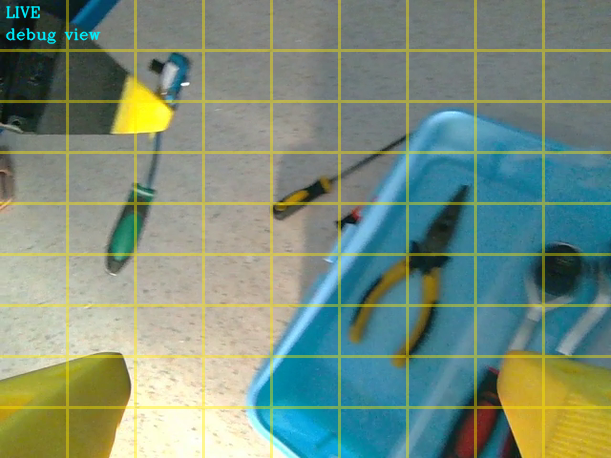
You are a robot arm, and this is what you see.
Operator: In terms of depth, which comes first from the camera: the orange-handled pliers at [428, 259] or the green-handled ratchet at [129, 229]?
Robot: the green-handled ratchet
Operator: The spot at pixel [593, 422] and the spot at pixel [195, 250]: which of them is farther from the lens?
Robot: the spot at pixel [195, 250]
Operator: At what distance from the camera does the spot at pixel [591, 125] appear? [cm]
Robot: 31.7 cm
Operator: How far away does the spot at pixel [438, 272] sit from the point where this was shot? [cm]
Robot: 30.1 cm
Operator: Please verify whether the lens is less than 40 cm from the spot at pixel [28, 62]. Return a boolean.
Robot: true
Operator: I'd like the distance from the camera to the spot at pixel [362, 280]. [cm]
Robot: 31.7 cm
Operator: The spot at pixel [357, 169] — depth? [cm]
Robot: 36.2 cm
